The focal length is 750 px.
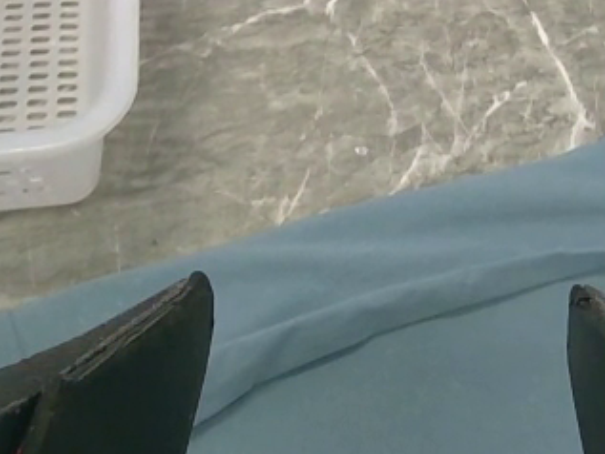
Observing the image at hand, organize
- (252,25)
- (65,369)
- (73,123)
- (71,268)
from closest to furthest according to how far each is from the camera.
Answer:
(65,369) < (73,123) < (71,268) < (252,25)

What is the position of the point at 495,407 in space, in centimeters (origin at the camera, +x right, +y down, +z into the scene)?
(9.7, 9.0, 36.6)

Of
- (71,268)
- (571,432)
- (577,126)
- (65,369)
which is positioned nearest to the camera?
(65,369)

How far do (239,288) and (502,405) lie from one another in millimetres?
145

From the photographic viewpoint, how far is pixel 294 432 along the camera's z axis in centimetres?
36.0

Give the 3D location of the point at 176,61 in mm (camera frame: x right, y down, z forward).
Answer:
(-75, -102, 473)

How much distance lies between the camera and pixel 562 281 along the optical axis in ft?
1.309

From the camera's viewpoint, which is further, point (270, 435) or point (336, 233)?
point (336, 233)

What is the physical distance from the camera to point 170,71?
0.469 m

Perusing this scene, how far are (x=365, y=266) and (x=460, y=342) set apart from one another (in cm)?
6.4

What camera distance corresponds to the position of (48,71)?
45.8cm

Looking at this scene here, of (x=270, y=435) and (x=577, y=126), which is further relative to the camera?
(x=577, y=126)

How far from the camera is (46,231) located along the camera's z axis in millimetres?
414

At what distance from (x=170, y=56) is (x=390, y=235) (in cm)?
18.2

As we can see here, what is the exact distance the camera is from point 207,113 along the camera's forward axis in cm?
45.4

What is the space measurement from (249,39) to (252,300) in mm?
184

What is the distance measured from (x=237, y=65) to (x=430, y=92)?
0.121 m

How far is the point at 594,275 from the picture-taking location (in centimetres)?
40.1

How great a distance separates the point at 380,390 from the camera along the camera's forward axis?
1.215 ft

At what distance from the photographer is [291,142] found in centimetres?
44.5

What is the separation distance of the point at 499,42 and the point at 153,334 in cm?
41.9

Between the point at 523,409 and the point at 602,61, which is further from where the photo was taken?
the point at 602,61

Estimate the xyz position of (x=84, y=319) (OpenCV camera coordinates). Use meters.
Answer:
(-0.103, 0.044, 0.380)
